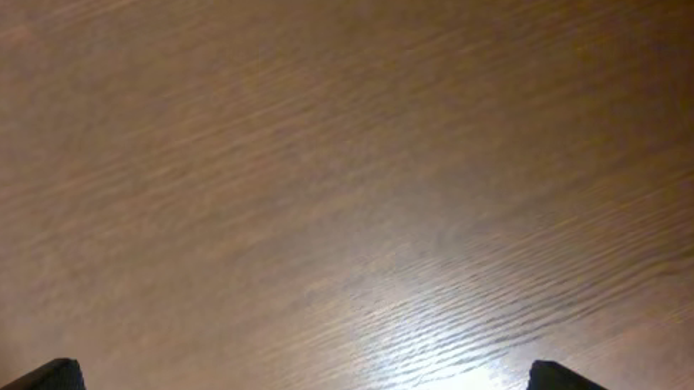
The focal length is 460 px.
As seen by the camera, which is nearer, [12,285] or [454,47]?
[12,285]

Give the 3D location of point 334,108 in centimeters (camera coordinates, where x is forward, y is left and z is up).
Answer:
(26.2, 0.8, 4.8)

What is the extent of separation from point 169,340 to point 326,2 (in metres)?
0.208

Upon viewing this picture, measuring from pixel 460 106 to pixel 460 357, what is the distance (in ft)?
0.518

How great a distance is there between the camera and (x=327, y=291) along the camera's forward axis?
27.3cm

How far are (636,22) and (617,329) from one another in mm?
200

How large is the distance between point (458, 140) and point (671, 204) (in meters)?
0.161

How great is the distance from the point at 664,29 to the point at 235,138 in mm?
276

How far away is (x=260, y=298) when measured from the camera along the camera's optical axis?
26.3 centimetres

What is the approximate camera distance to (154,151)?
23.9 cm

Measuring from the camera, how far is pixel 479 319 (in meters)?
0.301

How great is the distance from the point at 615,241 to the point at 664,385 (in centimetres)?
11.8

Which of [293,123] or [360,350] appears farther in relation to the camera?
[360,350]

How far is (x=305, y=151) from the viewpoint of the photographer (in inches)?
10.24

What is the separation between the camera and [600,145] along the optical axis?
0.309m

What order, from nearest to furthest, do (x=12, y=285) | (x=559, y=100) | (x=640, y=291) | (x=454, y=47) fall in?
(x=12, y=285)
(x=454, y=47)
(x=559, y=100)
(x=640, y=291)

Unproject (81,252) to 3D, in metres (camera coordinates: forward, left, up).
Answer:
(0.234, 0.143, -0.031)

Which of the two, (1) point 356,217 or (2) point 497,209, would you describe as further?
(2) point 497,209

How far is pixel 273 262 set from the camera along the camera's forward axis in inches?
10.33

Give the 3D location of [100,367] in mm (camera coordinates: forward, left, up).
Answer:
(243, 139, -97)

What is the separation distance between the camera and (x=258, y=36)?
24.7cm

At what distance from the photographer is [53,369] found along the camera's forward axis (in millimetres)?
79

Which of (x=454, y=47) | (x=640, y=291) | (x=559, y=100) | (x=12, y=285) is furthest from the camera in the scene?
(x=640, y=291)
